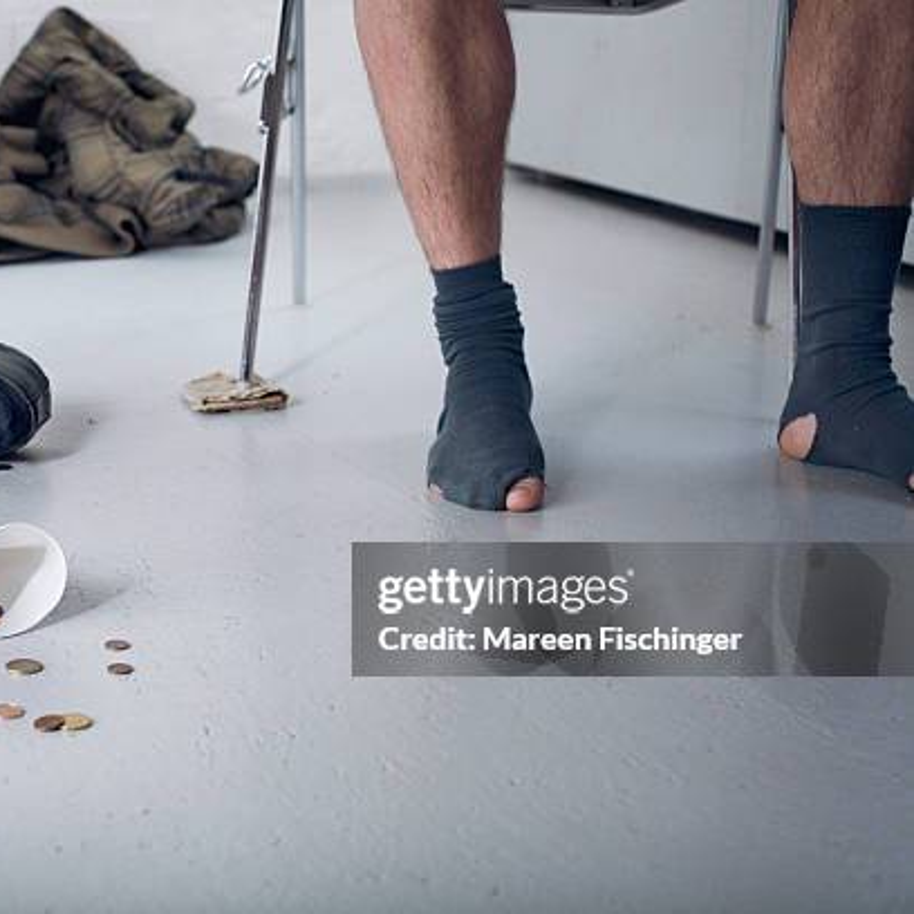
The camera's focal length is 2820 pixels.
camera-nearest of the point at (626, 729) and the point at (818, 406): The point at (626, 729).
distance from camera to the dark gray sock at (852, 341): 2.10 m.
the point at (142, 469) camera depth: 2.13 m.
